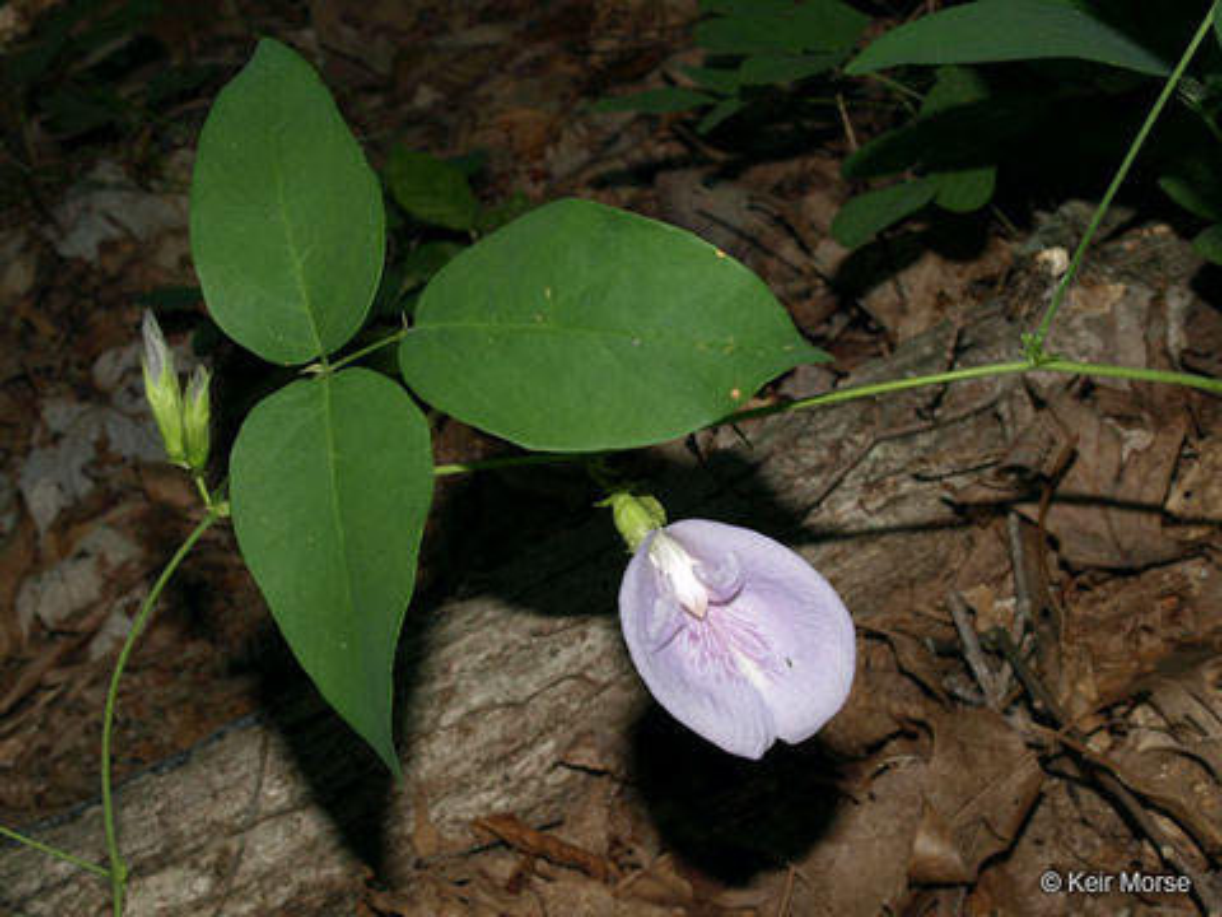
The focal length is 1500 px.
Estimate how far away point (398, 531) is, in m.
0.230
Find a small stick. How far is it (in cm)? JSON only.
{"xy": [973, 650], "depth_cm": 31.5}
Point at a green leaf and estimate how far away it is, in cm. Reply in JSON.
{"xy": [594, 332], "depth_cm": 23.6}
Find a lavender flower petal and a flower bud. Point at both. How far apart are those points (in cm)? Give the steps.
Lavender flower petal: pixel (737, 635), depth ≈ 24.9 cm
Flower bud: pixel (164, 390), depth ≈ 26.1 cm
Difference across the image ≈ 10.7 cm
Depth difference = 26.1 - 24.9 = 1.2 cm
Distance = √(difference across the image² + depth difference²) = √(10.7² + 1.2²) = 10.8 cm
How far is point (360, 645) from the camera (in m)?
0.228
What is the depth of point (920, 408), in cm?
32.5
